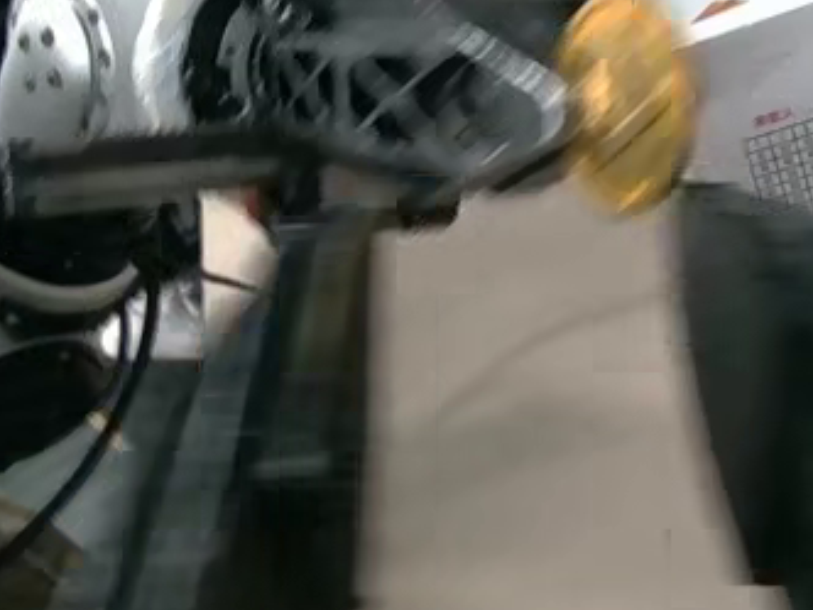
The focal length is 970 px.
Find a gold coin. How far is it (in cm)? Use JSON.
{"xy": [613, 67], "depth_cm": 11.4}
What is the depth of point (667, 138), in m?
0.110
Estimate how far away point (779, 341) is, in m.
0.072
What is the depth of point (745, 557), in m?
0.077
